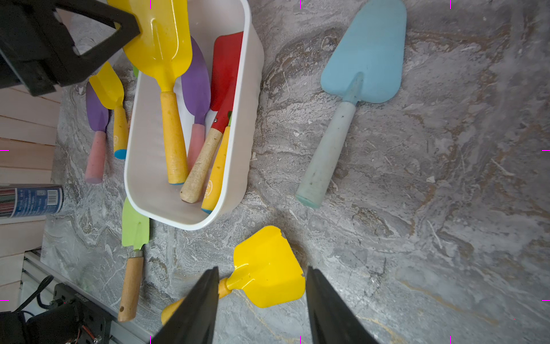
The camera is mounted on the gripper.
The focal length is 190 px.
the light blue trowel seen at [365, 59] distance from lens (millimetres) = 196
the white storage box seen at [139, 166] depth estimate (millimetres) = 261
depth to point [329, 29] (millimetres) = 221
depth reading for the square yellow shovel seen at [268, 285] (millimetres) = 220
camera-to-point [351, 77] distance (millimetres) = 204
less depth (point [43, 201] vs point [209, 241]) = point [209, 241]
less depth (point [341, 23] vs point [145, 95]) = point [341, 23]
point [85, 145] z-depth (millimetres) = 429
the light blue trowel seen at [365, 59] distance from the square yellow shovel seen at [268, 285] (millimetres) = 251
